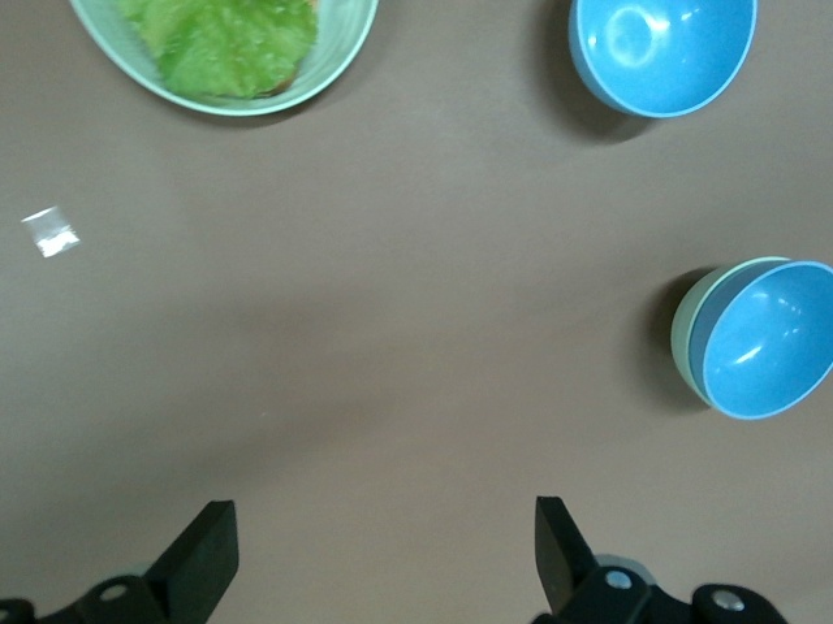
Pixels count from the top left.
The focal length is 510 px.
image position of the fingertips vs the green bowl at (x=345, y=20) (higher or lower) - lower
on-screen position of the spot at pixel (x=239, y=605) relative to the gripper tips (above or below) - below
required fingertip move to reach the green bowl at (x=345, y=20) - 4.3 centimetres left, 25.3 centimetres up, 20.9 centimetres forward
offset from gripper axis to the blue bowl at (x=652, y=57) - 19.1 centimetres right, 24.5 centimetres up
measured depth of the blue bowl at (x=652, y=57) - 39.1 centimetres
